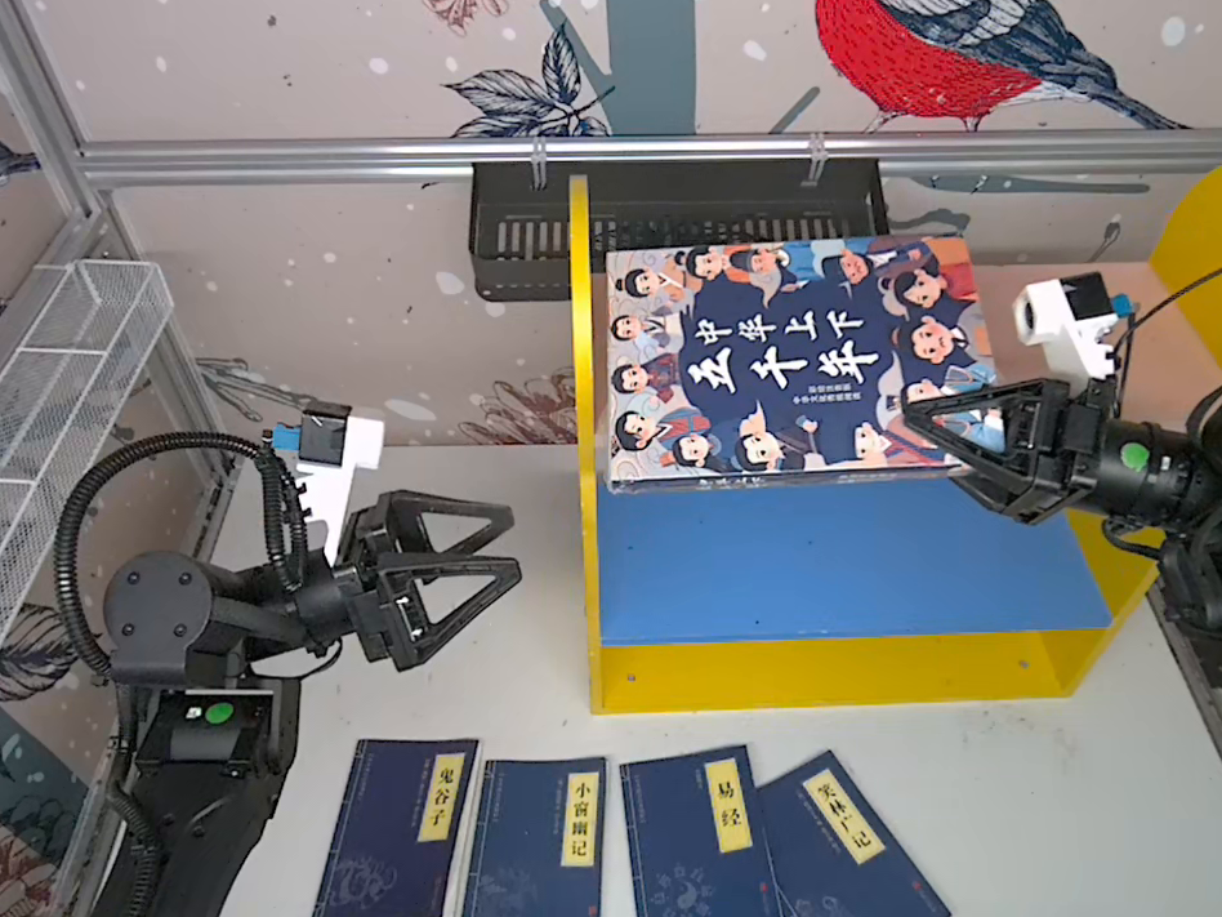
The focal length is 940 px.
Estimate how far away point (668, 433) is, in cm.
57.4
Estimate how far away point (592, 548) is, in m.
0.77
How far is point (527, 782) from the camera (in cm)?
92.6
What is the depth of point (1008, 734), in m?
0.97
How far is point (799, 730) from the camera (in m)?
0.97
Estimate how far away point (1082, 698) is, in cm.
99.0
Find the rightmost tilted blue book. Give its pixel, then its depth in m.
(842, 880), 0.858 m
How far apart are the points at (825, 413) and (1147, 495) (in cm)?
18.5
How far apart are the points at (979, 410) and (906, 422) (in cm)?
4.2
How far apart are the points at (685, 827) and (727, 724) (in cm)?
13.0
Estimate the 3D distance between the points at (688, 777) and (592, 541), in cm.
30.0
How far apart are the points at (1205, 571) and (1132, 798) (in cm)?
49.0
